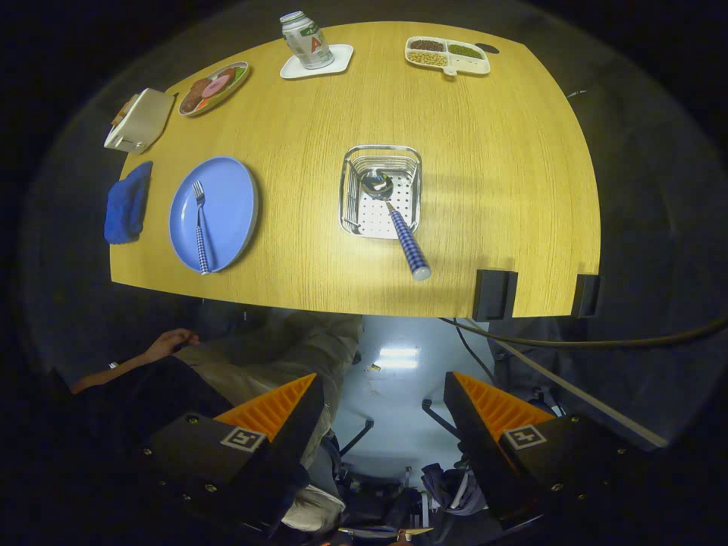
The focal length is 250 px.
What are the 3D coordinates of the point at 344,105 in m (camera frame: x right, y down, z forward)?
(-0.038, -0.302, 0.305)

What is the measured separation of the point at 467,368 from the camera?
1.015 meters

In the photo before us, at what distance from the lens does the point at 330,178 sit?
0.322 metres

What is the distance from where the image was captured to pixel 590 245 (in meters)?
0.267

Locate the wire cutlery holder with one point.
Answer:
(384, 222)

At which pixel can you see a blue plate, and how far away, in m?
(229, 205), 0.343 m

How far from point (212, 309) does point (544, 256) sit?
3.101ft

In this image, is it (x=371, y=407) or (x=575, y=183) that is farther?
(x=371, y=407)

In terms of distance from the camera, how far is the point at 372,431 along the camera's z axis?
1.109 meters

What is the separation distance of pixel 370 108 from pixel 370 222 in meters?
0.214

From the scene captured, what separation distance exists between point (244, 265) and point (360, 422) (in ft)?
3.996

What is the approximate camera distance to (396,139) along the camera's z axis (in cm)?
30.1

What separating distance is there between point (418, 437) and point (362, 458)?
44.9 cm

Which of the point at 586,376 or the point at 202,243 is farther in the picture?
the point at 586,376

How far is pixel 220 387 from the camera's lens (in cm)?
27.1

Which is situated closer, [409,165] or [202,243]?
[409,165]

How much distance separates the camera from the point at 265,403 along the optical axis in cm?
10.1

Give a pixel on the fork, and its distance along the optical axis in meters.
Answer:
[199,236], 0.333 meters

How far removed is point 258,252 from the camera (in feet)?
1.148

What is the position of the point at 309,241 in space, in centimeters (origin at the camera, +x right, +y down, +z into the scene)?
(-7.6, -5.0, 33.6)
